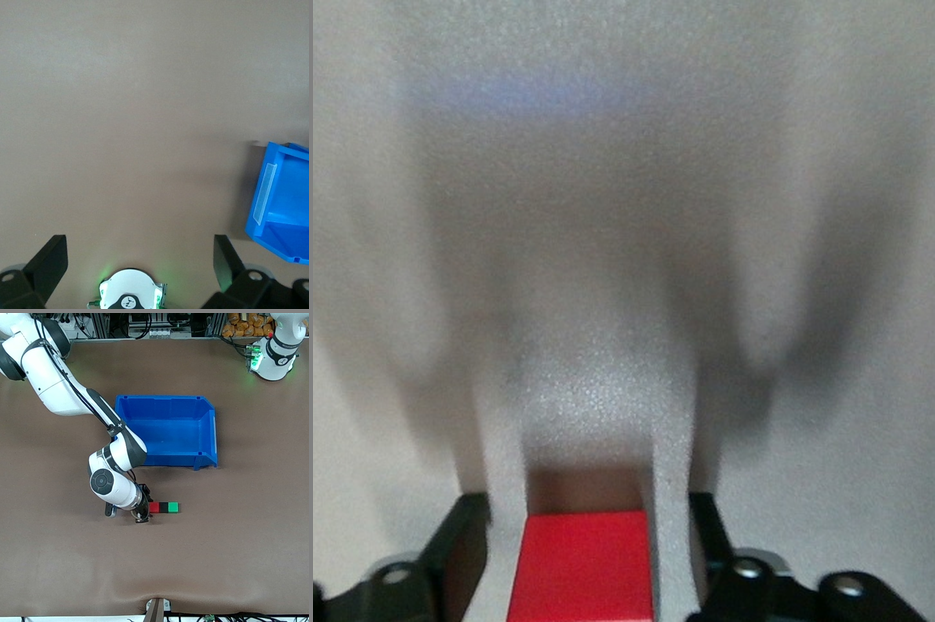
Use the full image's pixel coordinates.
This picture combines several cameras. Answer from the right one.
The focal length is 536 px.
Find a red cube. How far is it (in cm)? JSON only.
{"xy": [579, 569], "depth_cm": 13.5}
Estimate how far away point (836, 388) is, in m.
0.138
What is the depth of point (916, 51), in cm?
10.6
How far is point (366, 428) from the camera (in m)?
0.142
